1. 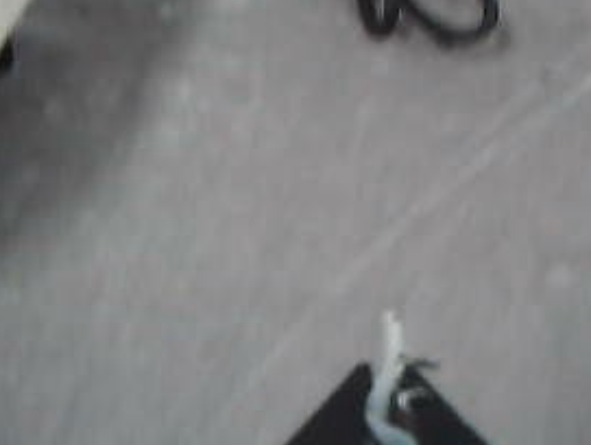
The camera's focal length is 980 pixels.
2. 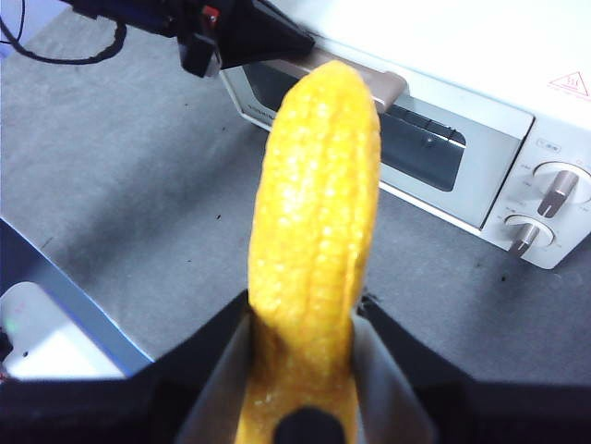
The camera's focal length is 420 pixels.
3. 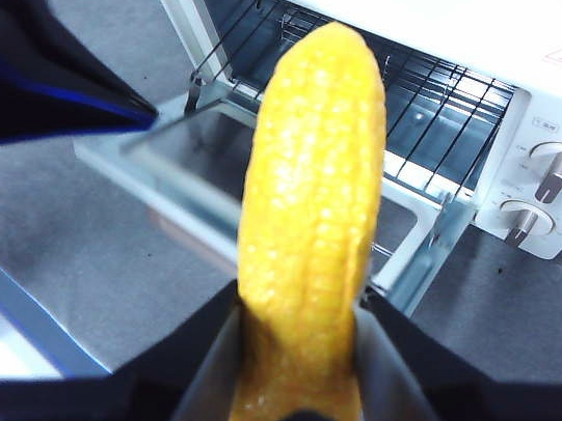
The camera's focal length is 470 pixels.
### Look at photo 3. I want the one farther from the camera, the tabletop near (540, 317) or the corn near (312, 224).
the tabletop

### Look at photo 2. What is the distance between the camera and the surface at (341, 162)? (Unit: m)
0.105 m

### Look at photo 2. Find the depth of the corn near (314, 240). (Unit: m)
0.106 m

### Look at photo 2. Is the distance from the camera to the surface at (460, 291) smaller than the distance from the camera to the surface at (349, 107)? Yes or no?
no

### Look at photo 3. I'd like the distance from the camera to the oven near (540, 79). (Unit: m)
0.230 m

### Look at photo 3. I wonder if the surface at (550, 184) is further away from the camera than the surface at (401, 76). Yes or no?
no

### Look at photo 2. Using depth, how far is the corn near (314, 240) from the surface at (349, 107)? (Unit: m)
0.035 m

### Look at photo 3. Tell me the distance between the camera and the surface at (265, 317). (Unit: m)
0.113 m

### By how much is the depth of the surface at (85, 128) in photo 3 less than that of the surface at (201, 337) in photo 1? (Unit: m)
0.158 m

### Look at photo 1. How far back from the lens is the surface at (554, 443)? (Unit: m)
0.333 m

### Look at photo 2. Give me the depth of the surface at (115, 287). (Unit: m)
0.456 m

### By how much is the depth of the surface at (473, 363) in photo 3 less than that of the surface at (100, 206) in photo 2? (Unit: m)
0.138 m

